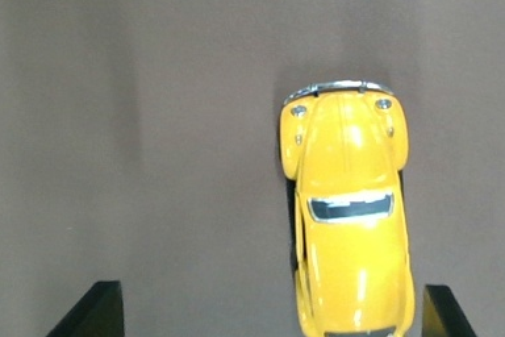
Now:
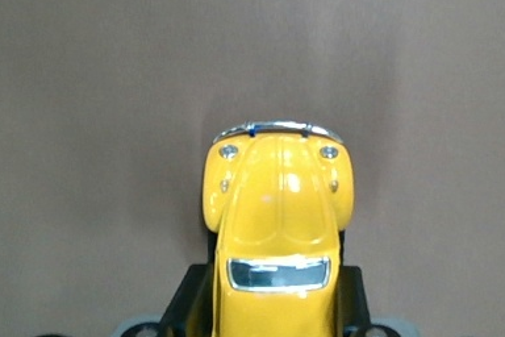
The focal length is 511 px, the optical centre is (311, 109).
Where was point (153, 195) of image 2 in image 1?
[247, 187]
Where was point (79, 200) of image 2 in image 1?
[189, 194]
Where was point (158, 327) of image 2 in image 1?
on the gripper
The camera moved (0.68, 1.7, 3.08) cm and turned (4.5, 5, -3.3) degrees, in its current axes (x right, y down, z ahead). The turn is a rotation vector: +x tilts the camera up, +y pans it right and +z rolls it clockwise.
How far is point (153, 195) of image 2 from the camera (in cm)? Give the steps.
In image 1: (247, 187)
Lens distortion: small
Without the rotation = (247, 187) rotated by (-4.5, -5, 3.3) degrees = (194, 225)
Disparity in x = 194 - 153 = 41 px
Pixels from centre = 194 - 311 = -117 px
Depth = (focal length * move right - pixels from centre * move ahead) / disparity = (511 * 0.68 - (-117) * 3.08) / 41 = (347.48 - (-360.36)) / 41 = 707.84 / 41 = 17.3 cm
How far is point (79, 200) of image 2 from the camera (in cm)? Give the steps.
In image 1: (189, 194)
Lens distortion: small
Without the rotation = (189, 194) rotated by (-4.5, -5, 3.3) degrees = (132, 230)
Disparity in x = 132 - 79 = 53 px
Pixels from centre = 132 - 311 = -179 px
Depth = (focal length * move right - pixels from centre * move ahead) / disparity = (511 * 0.68 - (-179) * 3.08) / 53 = (347.48 - (-551.32)) / 53 = 898.8 / 53 = 17.0 cm
